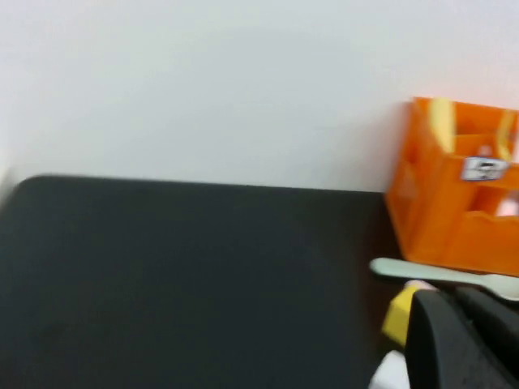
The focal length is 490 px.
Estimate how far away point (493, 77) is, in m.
0.535
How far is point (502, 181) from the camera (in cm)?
43.1
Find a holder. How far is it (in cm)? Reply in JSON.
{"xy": [438, 210], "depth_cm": 45.3}
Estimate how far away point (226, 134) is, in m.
0.552
